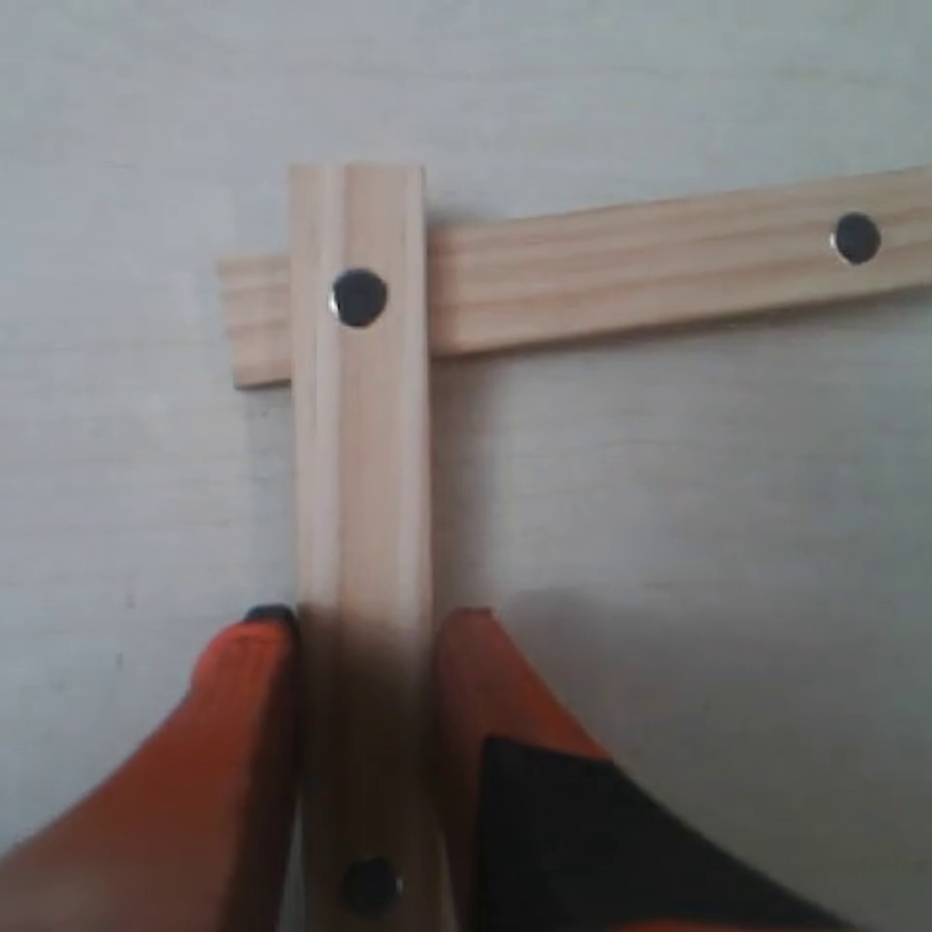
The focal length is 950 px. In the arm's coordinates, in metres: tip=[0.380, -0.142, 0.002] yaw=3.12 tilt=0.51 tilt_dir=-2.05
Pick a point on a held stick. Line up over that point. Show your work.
Held stick: pixel (362, 564)
Spot straight below the gripper: (361, 668)
Gap right in the picture ~ -0.004 m
Gap up in the picture ~ 0.014 m
Picture right, in the arm's axes = (cos(yaw), sin(yaw)) = (cos(3.12), sin(3.12)) = (-1.000, 0.022)
Picture up, in the arm's axes = (-sin(yaw), cos(yaw)) = (-0.022, -1.000)
Move = gap right * picture right + gap up * picture up = -0.004 * (-1.000, 0.022) + 0.014 * (-0.022, -1.000) = (0.004, -0.014) m
New position = tip + move = (0.380, -0.142) + (0.004, -0.014) = (0.384, -0.156) m
Length of the move = sqrt(0.004**2 + (-0.014)**2) = 0.015 m
Lined up already (within 0.02 m)? 0.015 < 0.02, so yes
